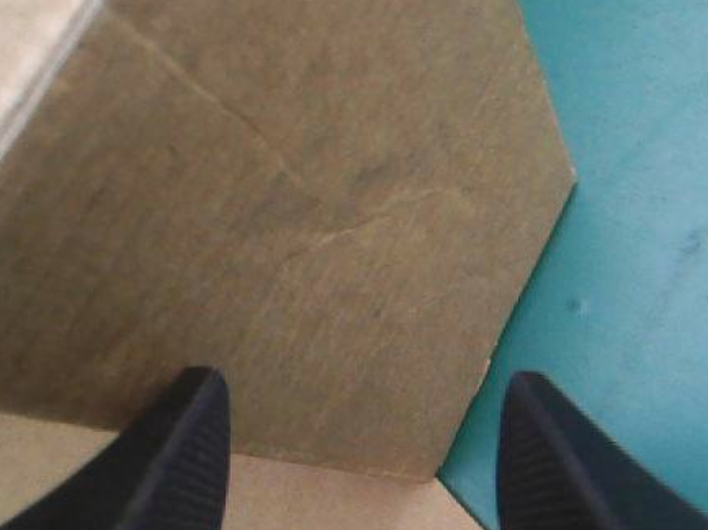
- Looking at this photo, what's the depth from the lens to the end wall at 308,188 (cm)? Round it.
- 12 cm.
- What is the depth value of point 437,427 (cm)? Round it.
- Roughly 23 cm.
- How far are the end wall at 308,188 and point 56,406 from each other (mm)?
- ~46 mm
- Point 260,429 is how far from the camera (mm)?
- Approximately 145 mm.
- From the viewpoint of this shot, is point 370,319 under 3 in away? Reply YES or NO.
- NO.
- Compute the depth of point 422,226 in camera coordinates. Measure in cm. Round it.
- 16 cm or so.
